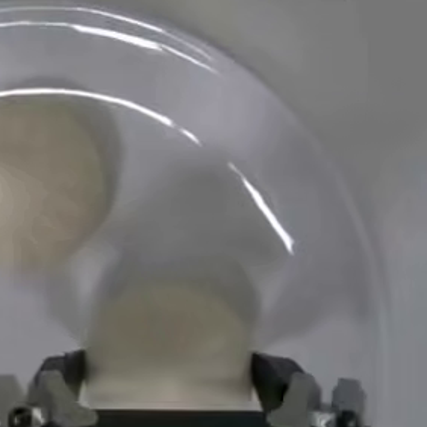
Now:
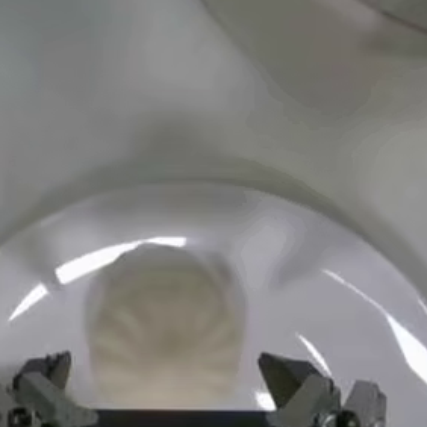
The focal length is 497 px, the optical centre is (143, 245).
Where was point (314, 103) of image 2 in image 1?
out of view
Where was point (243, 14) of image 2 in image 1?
out of view
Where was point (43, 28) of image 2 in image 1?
out of view
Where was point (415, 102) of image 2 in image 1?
out of view
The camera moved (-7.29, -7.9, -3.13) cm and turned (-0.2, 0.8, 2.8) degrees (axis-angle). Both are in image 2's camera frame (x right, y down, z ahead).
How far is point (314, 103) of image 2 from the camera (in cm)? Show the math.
In image 1: out of view, so can't triangulate
Depth by eye ~ 29.1 cm
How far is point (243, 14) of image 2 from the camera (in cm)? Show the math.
In image 1: out of view, so can't triangulate
Depth by eye ~ 29.4 cm
